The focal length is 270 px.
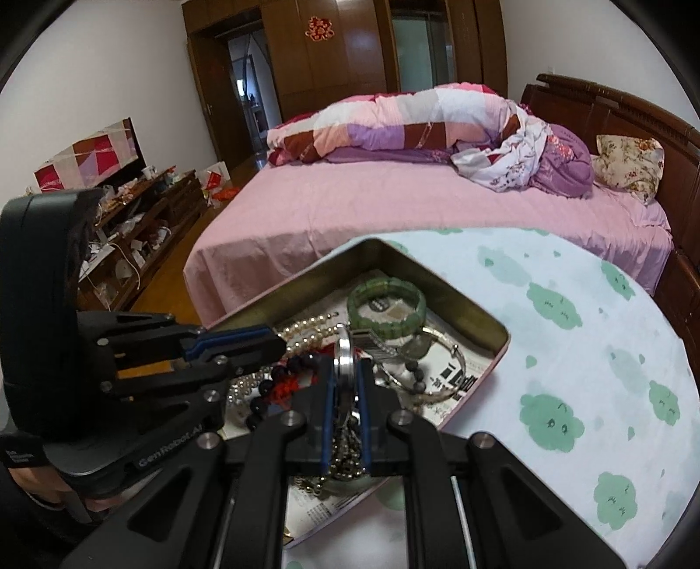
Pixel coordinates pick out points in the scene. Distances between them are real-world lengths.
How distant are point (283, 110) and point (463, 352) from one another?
125.10 inches

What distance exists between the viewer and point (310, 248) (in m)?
0.648

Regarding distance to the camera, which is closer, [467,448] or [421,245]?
[467,448]

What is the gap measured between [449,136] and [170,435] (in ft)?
3.370

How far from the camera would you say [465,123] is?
705 mm

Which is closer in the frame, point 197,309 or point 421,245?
point 421,245

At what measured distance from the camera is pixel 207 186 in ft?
7.636

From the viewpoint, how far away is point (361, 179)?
32.02 inches

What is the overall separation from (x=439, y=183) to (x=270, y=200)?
1.780ft

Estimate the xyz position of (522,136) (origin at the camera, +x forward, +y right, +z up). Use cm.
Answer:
(66.0, 64.8, 58.1)

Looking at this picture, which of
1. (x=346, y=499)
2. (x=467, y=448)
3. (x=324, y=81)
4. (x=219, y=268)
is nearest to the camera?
(x=467, y=448)

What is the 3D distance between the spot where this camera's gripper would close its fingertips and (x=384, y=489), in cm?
8.5

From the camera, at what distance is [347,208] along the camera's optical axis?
682mm

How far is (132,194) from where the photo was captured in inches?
46.91

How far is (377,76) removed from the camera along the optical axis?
205.6cm

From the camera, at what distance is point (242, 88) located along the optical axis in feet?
9.479

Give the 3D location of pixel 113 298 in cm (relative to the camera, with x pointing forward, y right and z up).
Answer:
(112.2, -130.3, 0.4)

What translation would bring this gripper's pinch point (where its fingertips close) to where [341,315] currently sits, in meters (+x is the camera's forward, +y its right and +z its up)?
(0.097, -0.001, 0.023)

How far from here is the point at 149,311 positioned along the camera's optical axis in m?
1.180

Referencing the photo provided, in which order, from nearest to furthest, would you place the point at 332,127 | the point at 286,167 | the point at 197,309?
the point at 197,309 → the point at 332,127 → the point at 286,167

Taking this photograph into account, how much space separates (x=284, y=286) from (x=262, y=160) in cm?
348.7

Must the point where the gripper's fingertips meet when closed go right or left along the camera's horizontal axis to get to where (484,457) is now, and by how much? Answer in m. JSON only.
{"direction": "right", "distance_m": 0.039}

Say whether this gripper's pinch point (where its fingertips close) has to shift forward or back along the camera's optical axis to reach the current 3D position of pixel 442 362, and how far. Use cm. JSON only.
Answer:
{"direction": "forward", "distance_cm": 5.9}

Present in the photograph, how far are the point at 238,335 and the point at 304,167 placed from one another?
1033mm

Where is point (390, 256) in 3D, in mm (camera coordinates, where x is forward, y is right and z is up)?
(225, 42, 36)

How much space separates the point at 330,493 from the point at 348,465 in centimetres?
2.6
